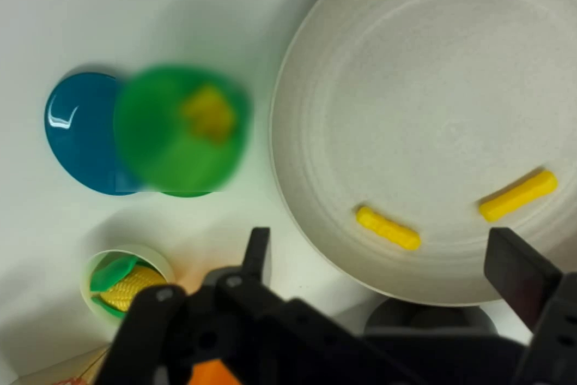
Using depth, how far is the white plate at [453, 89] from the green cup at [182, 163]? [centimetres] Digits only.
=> 18.8
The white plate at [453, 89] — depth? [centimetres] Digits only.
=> 26.9
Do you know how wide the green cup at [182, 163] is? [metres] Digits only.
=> 0.076
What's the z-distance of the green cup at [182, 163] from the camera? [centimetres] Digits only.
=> 26.3
